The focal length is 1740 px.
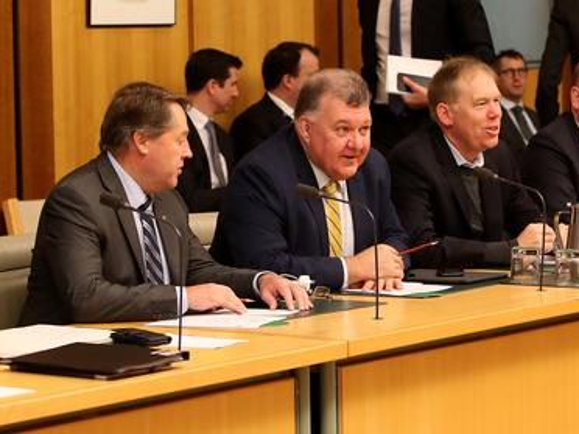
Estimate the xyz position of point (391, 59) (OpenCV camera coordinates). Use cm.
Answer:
(44, -68, 758)

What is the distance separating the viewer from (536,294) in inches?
192

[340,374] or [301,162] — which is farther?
[301,162]

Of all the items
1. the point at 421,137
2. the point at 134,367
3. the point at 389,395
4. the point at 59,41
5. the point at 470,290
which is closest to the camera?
the point at 134,367

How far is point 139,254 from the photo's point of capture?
4.75 meters

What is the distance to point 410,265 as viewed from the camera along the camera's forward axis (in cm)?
564

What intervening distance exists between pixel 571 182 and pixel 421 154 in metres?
0.78

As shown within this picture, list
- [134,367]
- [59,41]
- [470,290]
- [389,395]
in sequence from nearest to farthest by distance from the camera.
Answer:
[134,367]
[389,395]
[470,290]
[59,41]

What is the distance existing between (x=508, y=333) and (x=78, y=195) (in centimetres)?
120

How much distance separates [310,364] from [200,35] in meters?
5.01

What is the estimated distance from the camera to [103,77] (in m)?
8.22

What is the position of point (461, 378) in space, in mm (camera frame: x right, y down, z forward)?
(438, 412, 4436)

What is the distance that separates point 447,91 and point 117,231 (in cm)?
174

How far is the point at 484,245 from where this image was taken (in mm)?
5683

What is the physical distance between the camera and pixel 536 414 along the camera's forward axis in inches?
186

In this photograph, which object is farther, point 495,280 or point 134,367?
point 495,280

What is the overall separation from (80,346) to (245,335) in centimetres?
52

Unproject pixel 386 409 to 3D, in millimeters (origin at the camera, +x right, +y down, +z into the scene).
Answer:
(234, 465, 4192)

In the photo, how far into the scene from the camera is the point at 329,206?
540cm

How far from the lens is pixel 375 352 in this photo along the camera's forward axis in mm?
4130

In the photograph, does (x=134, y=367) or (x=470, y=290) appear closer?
(x=134, y=367)

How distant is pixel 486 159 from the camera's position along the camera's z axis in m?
6.25

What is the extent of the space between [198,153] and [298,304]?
362 cm
